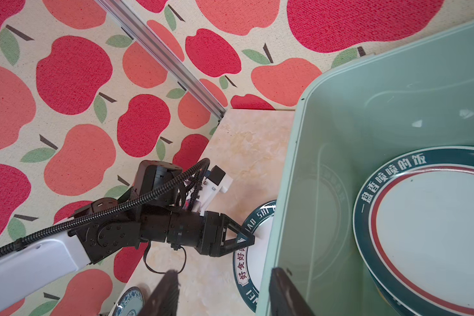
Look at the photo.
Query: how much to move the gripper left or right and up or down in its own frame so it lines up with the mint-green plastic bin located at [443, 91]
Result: 0.21 meters to the right, then 0.05 meters up
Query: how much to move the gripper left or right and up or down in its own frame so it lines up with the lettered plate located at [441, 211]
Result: 0.26 meters to the right, then 0.08 meters down
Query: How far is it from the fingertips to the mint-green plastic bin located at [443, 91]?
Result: 0.26 meters
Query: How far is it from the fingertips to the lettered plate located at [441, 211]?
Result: 0.30 meters
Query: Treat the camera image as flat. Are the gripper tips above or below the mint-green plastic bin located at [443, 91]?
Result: below
